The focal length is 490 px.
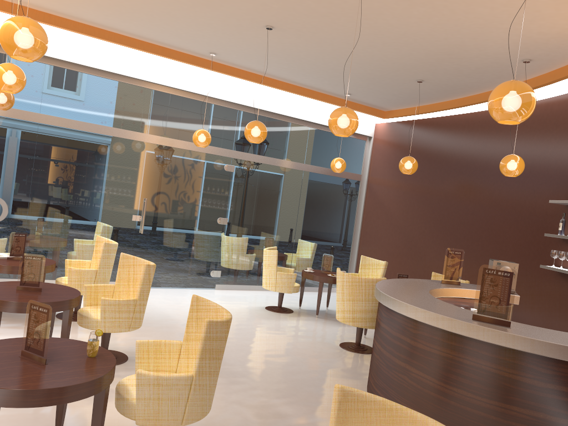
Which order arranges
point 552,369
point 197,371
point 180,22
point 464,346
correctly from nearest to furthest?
point 197,371, point 552,369, point 464,346, point 180,22

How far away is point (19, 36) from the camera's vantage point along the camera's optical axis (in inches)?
126

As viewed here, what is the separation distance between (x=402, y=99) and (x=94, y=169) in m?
5.61

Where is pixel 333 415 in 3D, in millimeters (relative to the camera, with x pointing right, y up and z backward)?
(209, -861, -2090)

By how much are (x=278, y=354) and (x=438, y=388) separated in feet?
8.13

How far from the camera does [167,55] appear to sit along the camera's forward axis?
25.9ft

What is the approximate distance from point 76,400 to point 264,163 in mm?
7300

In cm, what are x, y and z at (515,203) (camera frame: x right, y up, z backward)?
(355, 14, -754)

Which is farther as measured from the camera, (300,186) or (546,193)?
(300,186)

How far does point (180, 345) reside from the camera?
354cm

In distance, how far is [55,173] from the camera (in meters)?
7.66

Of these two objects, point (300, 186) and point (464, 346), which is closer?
point (464, 346)

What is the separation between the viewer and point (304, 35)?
6.47 m

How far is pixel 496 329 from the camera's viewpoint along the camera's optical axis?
337 cm

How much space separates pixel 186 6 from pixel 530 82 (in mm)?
4857

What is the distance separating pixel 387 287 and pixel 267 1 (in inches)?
134

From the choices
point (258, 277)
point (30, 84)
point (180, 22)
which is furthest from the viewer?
point (258, 277)

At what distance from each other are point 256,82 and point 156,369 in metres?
6.35

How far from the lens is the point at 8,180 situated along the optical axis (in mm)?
7323

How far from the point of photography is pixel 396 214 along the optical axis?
10.1 meters

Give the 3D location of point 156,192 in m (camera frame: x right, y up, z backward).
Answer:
(-2.20, 0.35, -8.52)

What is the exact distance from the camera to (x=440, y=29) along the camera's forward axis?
5.69 meters
